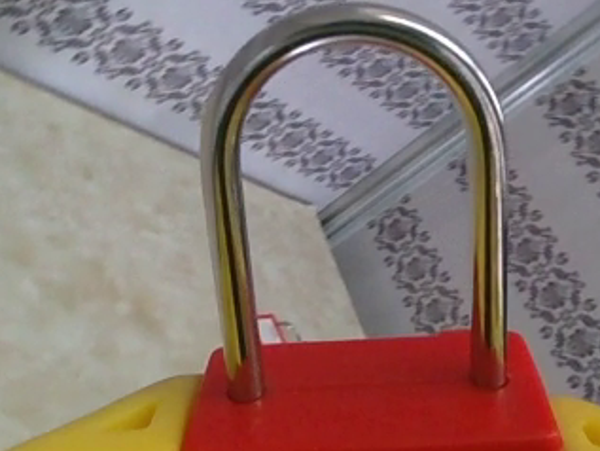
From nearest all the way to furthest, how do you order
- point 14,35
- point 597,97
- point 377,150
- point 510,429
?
point 510,429 → point 14,35 → point 597,97 → point 377,150

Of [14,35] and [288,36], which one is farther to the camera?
[14,35]

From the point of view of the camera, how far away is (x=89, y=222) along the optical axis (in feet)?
2.021

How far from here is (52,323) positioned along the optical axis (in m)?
0.526

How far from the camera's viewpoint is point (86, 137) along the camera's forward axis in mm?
676

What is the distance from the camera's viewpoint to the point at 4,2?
0.596 meters

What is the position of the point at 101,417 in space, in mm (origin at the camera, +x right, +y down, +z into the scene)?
(-22, 22, 88)

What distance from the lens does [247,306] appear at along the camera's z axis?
8.6 centimetres

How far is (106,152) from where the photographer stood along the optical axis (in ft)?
2.260

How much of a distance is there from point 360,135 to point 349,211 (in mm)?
126

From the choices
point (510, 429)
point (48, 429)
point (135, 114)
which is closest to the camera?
point (510, 429)

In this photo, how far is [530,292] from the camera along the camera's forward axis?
82.1 cm

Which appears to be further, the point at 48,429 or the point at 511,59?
the point at 511,59

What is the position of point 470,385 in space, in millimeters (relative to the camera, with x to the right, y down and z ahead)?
(19, 18, 83)

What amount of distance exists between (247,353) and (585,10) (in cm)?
85.2

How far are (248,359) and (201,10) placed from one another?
0.619 metres

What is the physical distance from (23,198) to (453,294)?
1.652ft

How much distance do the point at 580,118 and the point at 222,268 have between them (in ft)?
2.705

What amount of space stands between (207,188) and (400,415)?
32 mm

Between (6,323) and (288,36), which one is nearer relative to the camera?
(288,36)

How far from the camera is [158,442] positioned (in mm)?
81

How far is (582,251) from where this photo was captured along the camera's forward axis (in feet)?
2.607

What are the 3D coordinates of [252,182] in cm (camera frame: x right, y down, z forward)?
(-5.4, -5.1, 88.3)
